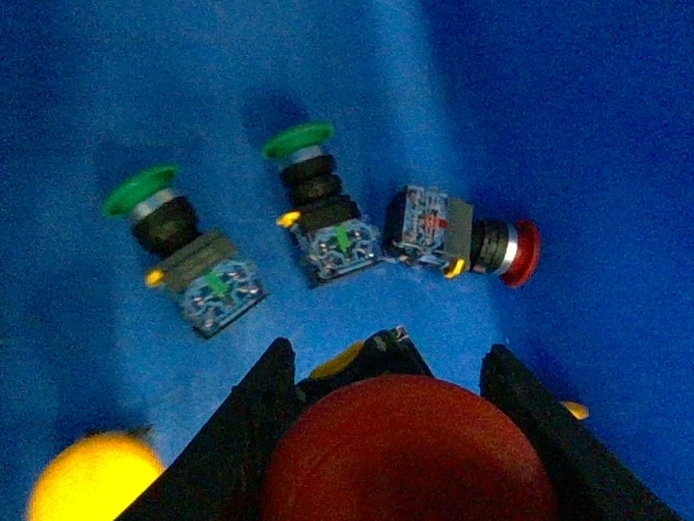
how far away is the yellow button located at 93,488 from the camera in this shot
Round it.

approx. 16 centimetres

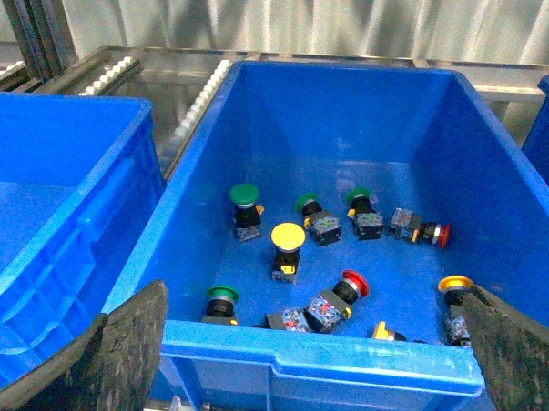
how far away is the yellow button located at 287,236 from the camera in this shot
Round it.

approx. 43 centimetres

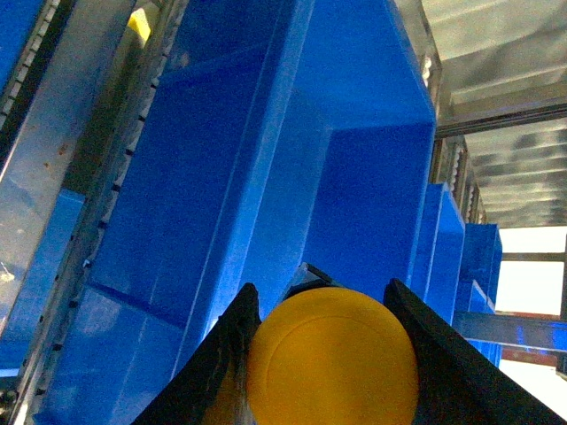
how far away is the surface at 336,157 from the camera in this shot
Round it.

approx. 61 centimetres

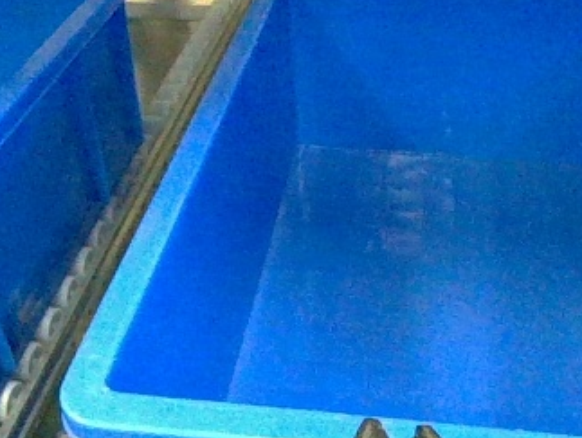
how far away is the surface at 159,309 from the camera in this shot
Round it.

approx. 35 centimetres

